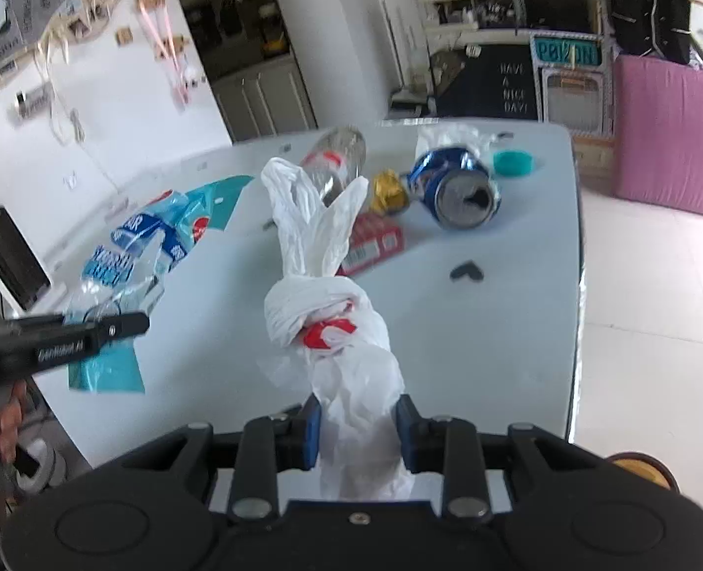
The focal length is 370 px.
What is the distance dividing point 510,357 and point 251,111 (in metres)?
2.909

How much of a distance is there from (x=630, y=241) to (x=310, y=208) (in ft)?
5.617

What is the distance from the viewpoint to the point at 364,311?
0.146 meters

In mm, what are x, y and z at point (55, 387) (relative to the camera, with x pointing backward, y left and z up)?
(-324, 361, -114)

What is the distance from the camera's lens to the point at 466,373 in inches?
8.39

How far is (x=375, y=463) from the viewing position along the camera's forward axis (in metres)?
0.111

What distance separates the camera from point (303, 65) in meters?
2.130

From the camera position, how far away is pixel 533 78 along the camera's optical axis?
5.268 ft

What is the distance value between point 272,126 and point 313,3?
1.056 m

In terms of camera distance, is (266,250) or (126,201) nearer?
(266,250)

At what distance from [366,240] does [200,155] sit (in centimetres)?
82.4

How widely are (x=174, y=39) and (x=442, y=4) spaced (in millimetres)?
1482

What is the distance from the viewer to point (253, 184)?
0.590 meters

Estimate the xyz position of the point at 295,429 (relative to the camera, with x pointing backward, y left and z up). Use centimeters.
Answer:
(-9.6, 1.6, -4.0)

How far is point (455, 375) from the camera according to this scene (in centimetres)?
21.4

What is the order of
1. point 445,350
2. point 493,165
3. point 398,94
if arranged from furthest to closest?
point 398,94 → point 493,165 → point 445,350

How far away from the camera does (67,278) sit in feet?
1.911

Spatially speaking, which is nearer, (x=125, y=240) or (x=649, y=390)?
(x=125, y=240)

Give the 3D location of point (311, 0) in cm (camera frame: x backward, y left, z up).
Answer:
(-175.8, 25.7, 176.9)

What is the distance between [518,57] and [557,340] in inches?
80.05

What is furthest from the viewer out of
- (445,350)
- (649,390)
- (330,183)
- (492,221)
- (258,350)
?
(649,390)

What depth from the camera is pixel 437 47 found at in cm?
178.5

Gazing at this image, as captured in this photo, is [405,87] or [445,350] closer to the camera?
[445,350]
